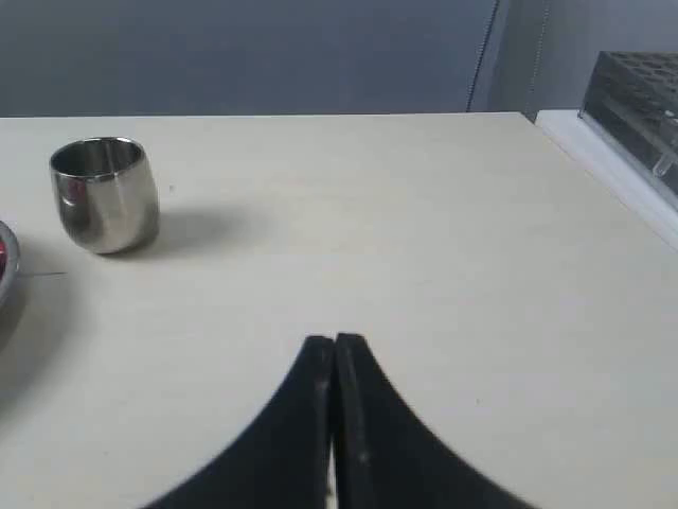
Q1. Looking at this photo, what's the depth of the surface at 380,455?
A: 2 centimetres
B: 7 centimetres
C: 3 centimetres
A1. B: 7 centimetres

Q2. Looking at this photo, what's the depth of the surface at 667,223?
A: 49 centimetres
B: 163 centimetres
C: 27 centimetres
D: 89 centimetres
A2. A: 49 centimetres

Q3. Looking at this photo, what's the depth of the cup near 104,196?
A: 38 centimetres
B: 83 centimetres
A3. A: 38 centimetres

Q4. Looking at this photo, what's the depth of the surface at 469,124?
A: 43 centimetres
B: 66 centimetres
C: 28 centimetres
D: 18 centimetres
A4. B: 66 centimetres

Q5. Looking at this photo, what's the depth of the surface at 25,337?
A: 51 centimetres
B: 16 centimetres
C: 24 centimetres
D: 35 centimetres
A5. D: 35 centimetres

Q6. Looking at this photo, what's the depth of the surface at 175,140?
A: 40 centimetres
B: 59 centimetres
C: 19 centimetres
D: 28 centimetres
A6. B: 59 centimetres

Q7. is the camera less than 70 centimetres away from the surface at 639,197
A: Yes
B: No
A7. A: Yes

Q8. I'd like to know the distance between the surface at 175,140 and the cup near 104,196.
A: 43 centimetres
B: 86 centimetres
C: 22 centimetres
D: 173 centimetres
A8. C: 22 centimetres

